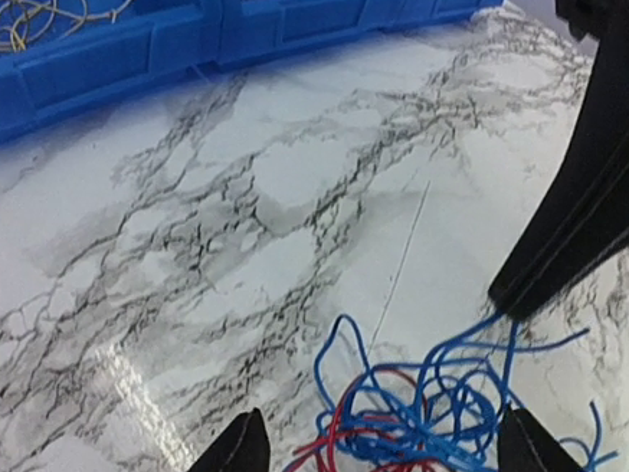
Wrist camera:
From which side should air be blown at the marble at <134, 274> to move it toward the photo's middle, right or left?
=> left
To spot the marble at <134, 274> near the beginning of an edge-to-edge sweep of the photo, should the sweep begin at the right or left edge?
=> left
